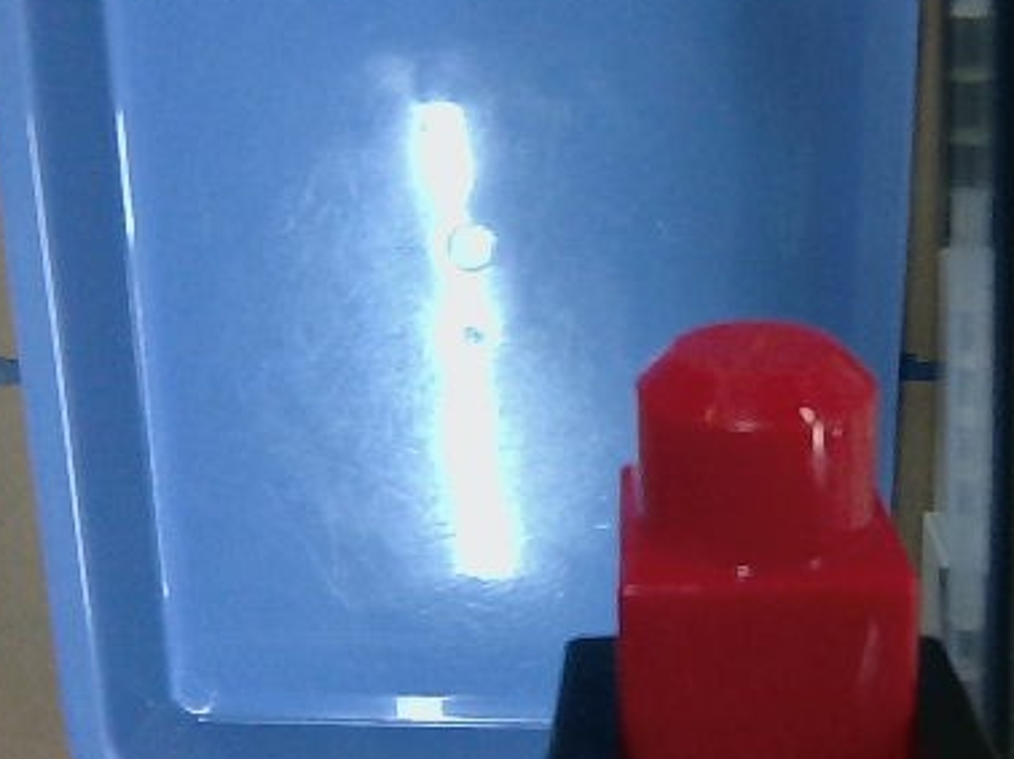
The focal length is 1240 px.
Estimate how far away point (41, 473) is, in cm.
38.2
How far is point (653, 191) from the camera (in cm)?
39.0
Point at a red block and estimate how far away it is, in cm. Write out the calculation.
Location: (765, 569)
Edges: (621, 611), (913, 611)
Apparent size = 913 - 621 = 292 px
True size ≈ 3.0 cm
Depth = focal length * true size / apparent size = 1240 * 3.0 / 292 = 12.7 cm
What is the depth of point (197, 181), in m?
0.387
